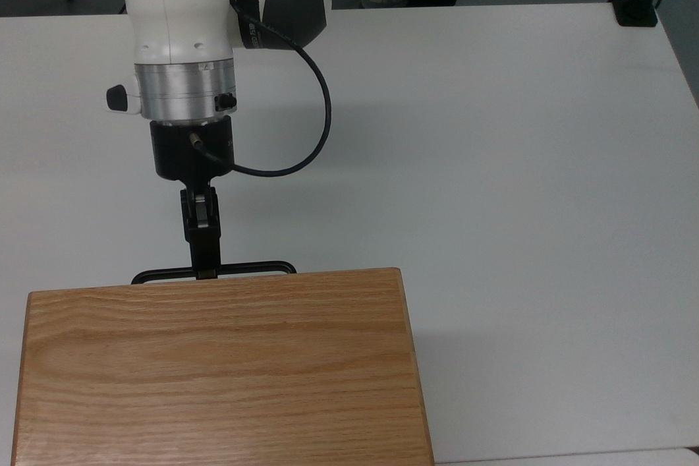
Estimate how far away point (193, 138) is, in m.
0.539
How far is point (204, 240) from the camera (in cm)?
53.0
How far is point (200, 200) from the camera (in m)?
0.532
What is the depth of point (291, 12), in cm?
54.4
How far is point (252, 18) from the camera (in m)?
0.552
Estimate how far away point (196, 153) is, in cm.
51.9
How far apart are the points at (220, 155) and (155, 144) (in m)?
0.060
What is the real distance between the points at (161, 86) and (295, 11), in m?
0.147
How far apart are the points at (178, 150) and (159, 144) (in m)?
0.022
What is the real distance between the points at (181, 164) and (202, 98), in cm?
6.2
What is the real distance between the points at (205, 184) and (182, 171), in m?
0.024
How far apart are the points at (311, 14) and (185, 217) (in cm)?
22.5
